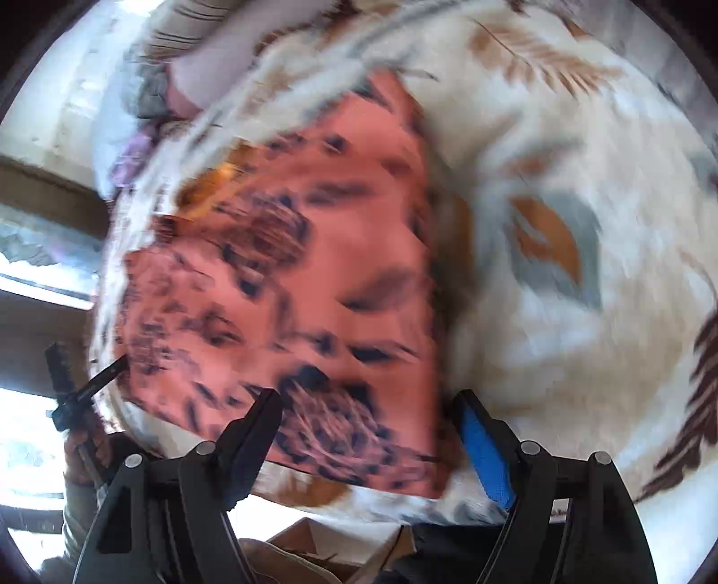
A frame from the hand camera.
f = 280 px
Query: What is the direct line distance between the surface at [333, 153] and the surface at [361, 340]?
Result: around 4.4 inches
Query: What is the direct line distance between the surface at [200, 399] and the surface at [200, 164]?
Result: around 14.5 inches
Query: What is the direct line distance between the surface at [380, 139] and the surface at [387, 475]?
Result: around 6.6 inches
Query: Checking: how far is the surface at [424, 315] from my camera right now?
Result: around 4.1 inches
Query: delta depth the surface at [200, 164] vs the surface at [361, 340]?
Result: around 8.5 inches
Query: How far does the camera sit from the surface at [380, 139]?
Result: around 5.2 inches
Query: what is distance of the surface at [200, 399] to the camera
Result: around 6.2 inches
